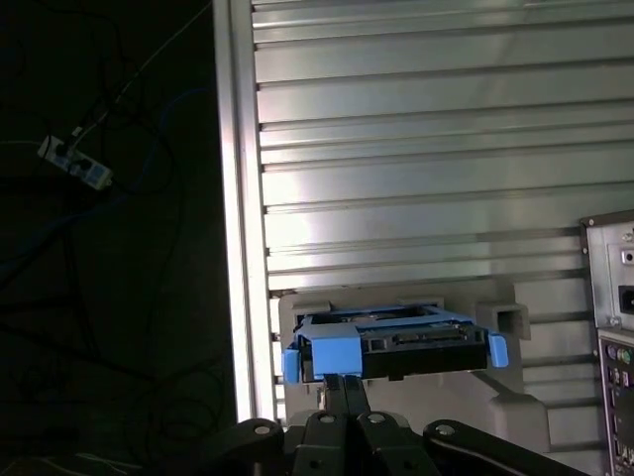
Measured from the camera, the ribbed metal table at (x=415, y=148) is 37.1 cm away.
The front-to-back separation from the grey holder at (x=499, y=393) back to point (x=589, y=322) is 11.3 cm.
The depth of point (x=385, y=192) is 36.9 cm.
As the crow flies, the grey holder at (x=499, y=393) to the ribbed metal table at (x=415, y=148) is 22.4 cm.
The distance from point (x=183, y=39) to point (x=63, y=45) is 37.6 cm.
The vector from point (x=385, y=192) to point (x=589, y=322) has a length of 22.4 cm.
